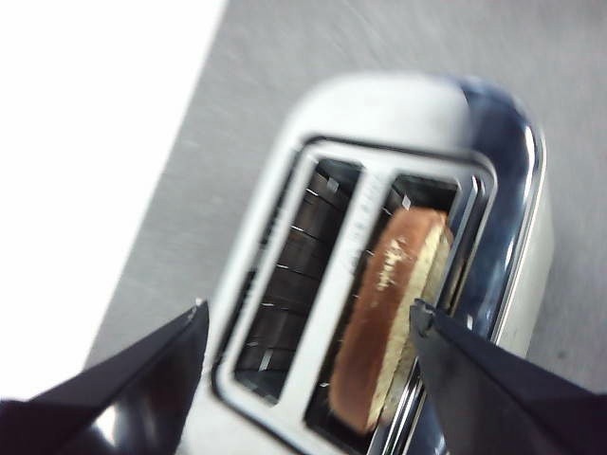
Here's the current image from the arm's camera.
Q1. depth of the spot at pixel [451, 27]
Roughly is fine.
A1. 44 centimetres.

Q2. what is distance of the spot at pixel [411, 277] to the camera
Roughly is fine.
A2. 19 centimetres.

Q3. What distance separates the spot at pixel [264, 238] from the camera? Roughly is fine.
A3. 27 centimetres.

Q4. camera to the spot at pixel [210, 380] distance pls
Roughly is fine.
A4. 26 centimetres.

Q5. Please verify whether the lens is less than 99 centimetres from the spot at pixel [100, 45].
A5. Yep.

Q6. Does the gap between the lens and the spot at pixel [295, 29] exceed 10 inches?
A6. Yep.

